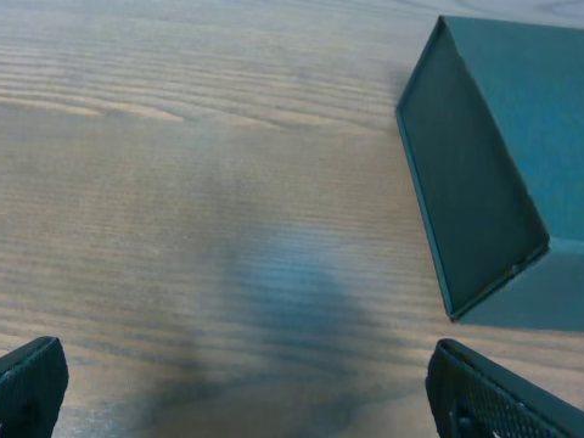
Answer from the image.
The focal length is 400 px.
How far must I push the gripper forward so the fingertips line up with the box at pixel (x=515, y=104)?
About 0.141 metres
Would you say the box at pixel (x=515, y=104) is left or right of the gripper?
Right
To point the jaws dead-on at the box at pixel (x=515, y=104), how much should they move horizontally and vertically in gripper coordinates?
0.143 metres to the right; 0.036 metres up
